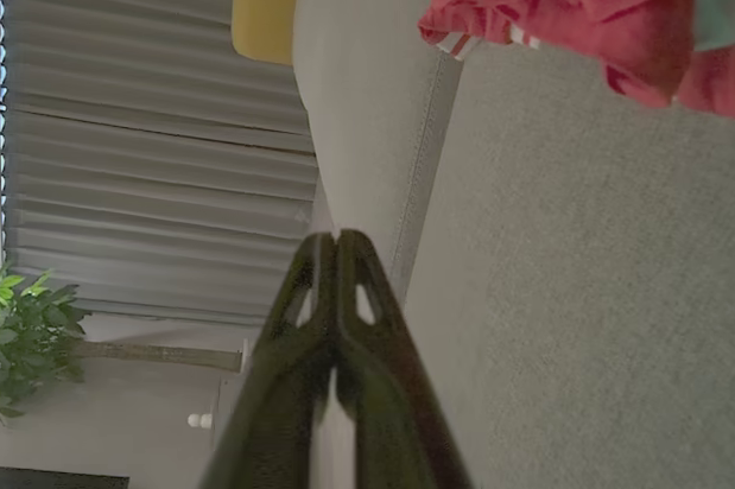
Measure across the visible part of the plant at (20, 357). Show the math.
True size ≈ 73.5 cm
Endpoints: (14, 415), (28, 283)
Size in the image = √((28 − 14)² + (415 − 283)²) = 133 px
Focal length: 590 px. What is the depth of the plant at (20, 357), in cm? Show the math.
Depth = focal length × true size / size in the image = 590 × 73.5 / 133 = 326.1 cm
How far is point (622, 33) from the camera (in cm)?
12.2
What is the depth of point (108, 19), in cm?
346.5
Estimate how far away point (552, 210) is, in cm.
22.9
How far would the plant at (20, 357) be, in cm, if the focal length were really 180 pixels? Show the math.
Depth = focal length × true size / size in the image = 180 × 73.5 / 133 = 99.5 cm
